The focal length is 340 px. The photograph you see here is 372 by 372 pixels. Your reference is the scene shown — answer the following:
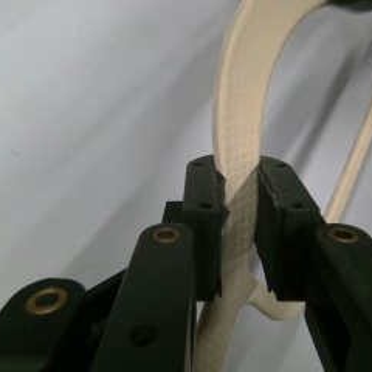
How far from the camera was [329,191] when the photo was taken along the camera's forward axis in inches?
6.02

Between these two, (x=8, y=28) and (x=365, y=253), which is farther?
(x=8, y=28)

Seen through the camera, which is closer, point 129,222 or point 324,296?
point 324,296

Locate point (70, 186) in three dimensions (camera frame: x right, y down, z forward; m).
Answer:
(-0.045, 0.000, 0.137)

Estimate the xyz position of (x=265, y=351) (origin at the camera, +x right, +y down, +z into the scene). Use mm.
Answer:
(30, 62, 124)

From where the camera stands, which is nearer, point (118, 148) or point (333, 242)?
point (333, 242)

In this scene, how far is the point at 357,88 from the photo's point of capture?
0.585ft

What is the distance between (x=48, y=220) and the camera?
0.430 ft

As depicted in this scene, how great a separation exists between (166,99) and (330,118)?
85mm

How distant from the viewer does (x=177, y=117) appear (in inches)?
6.11

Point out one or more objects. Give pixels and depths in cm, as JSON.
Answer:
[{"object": "textured cream strip", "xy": [239, 209], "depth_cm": 9.0}]

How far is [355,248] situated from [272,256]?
0.021 m

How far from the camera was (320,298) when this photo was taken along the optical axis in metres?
0.069

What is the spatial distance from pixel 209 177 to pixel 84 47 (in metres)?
0.109

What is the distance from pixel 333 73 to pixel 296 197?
0.437 ft

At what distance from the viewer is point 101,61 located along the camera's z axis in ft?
0.524

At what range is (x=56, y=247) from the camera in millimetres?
128

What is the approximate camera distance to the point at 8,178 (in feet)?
0.442
